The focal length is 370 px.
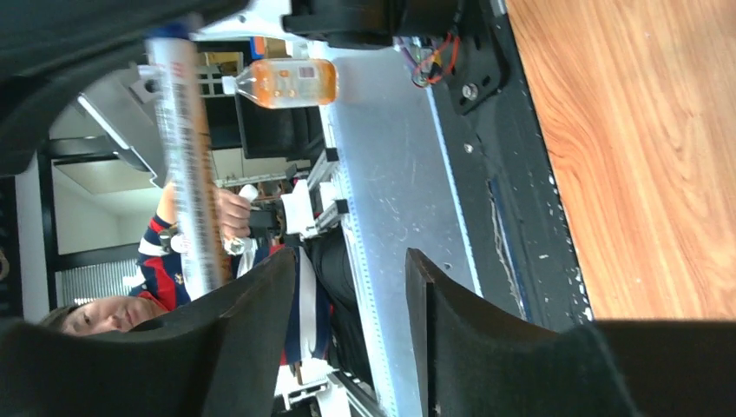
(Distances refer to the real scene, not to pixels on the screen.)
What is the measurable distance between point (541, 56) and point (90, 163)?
175.68 inches

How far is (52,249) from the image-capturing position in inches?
129.98

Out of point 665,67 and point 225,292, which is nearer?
point 225,292

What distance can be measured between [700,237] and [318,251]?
0.91m

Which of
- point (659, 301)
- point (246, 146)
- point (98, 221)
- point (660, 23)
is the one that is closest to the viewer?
point (660, 23)

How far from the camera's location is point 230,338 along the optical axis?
7.8 cm

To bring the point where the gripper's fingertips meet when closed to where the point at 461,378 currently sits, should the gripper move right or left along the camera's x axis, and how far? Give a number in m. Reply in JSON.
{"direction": "right", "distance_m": 0.023}

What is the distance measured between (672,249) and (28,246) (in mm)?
4098

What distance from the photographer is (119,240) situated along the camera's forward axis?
3.61 m

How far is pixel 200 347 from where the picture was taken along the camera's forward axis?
0.211 feet

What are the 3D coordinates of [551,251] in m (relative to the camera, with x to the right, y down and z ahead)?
(0.140, 0.034, 0.277)

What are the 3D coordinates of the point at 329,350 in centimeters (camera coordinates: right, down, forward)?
(-10.3, 41.9, 108.3)

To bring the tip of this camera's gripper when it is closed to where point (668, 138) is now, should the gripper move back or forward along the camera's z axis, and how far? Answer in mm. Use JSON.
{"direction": "forward", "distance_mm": 44}

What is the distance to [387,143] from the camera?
0.53m

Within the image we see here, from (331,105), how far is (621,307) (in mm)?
643

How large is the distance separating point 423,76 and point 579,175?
7.75 inches

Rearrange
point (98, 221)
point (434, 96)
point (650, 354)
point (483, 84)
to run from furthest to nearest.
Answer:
1. point (98, 221)
2. point (434, 96)
3. point (483, 84)
4. point (650, 354)

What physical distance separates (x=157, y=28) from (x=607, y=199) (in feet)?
0.81

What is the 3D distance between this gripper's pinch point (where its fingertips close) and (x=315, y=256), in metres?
0.91

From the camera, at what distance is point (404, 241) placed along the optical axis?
0.52 metres

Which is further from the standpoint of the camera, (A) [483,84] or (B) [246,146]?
(B) [246,146]

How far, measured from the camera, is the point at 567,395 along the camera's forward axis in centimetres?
3.8

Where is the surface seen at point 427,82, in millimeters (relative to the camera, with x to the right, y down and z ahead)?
(64, -126, 380)

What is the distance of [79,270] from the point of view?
3.30m

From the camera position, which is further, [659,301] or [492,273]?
[492,273]

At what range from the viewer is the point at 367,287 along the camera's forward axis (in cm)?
70.8

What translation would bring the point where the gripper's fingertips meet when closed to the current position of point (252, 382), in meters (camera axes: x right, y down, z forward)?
(-0.022, 0.024, -0.056)
